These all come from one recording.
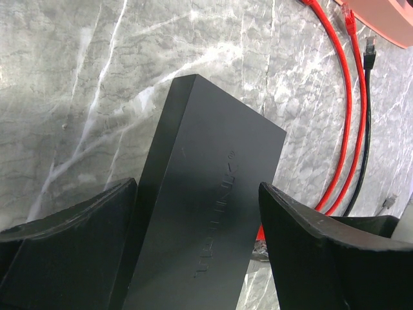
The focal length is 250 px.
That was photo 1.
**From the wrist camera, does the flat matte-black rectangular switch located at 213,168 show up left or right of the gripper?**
Right

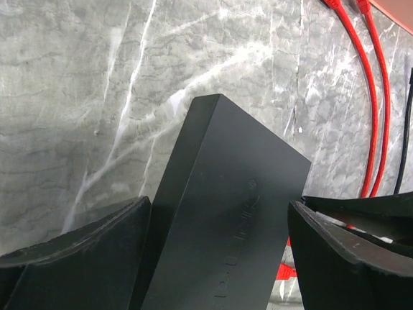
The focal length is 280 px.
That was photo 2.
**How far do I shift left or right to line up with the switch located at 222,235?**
Right 0.3 centimetres

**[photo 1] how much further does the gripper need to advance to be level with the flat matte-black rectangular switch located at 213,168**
1.3 centimetres

